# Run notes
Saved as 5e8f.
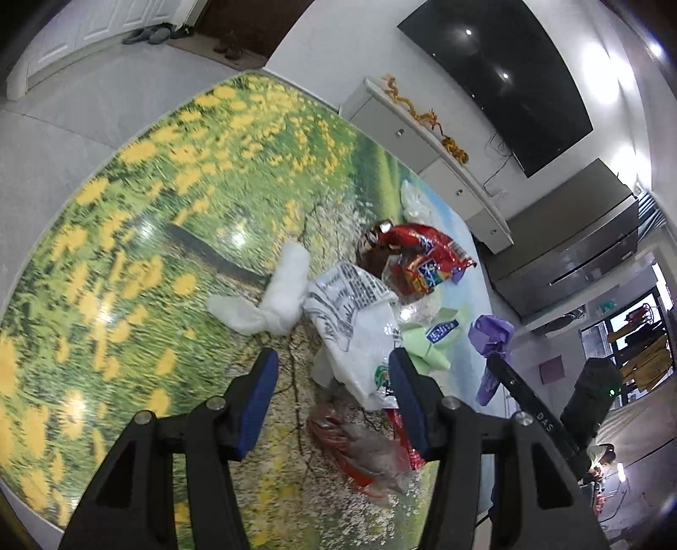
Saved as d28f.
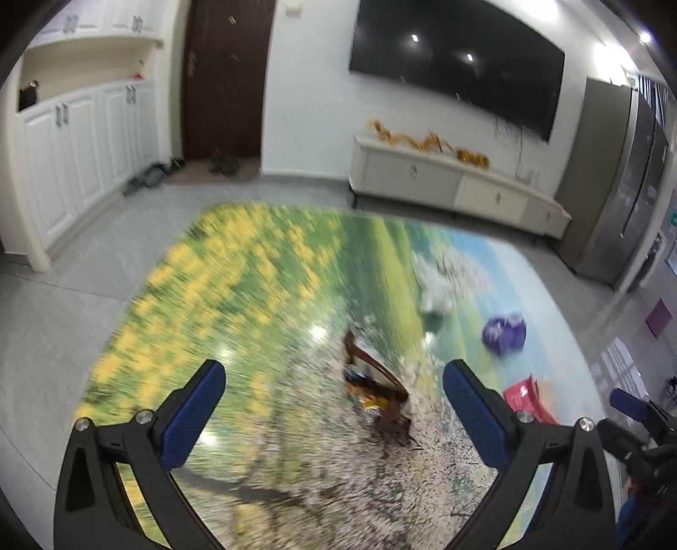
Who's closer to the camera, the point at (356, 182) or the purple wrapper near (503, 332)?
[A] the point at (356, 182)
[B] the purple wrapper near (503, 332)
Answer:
B
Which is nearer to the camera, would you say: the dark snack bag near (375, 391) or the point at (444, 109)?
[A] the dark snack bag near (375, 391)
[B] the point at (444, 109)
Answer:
A
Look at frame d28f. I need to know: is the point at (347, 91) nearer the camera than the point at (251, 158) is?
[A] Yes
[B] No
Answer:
A
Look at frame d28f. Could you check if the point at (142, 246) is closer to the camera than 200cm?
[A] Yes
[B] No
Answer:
A
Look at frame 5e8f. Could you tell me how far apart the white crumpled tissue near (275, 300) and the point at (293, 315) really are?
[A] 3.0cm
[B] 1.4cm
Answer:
B
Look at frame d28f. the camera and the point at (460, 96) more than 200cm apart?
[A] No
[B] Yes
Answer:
A
